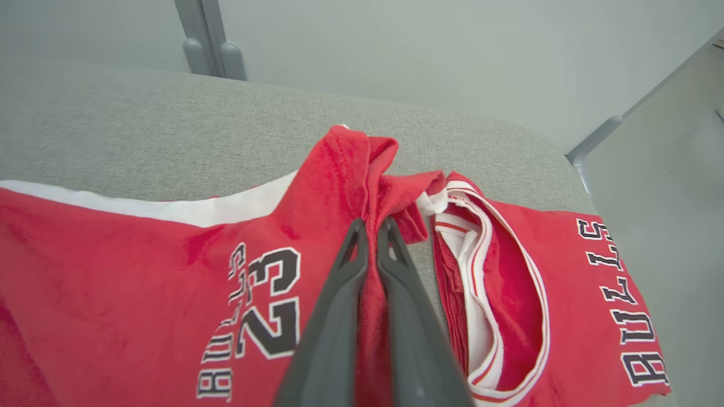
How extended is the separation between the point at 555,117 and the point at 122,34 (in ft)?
3.243

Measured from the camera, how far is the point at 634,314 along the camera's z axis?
234 millimetres

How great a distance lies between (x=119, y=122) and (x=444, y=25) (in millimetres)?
536

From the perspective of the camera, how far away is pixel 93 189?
0.208 m

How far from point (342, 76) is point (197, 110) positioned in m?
0.401

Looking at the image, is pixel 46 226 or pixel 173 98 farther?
pixel 173 98

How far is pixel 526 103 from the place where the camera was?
0.667 metres

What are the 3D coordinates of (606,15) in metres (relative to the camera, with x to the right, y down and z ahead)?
(0.464, -0.353, 0.497)

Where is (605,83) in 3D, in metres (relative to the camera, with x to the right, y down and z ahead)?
(0.567, -0.275, 0.620)

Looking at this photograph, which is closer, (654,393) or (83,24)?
(654,393)

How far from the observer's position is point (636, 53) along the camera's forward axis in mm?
557

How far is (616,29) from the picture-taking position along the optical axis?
516 millimetres

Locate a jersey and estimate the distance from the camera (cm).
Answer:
(565,294), 21.6 cm

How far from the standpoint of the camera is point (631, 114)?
2.226 ft

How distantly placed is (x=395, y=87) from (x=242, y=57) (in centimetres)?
33.4

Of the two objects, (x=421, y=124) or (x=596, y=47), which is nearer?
(x=421, y=124)

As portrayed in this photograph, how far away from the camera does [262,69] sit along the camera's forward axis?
1.963 feet

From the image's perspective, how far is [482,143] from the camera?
0.346 m
